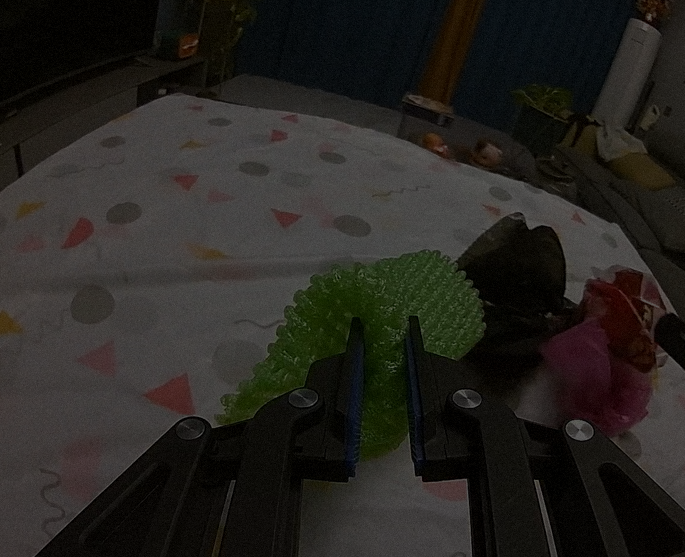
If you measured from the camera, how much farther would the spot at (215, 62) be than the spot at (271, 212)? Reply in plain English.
Depth-wise, the spot at (215, 62) exceeds the spot at (271, 212) by 150.7 centimeters.
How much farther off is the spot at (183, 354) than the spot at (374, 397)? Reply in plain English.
Along the optical axis, the spot at (183, 354) is offset behind the spot at (374, 397) by 7.2 centimeters.
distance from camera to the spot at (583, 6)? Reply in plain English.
Looking through the camera, the spot at (583, 6) is about 189.5 centimeters away.
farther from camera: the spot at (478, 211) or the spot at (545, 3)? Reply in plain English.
As for the spot at (478, 211) and the spot at (545, 3), the farther away is the spot at (545, 3).
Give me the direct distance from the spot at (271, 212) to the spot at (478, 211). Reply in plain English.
In the real scene, the spot at (271, 212) and the spot at (478, 211) are separated by 22.5 centimeters, point to point.
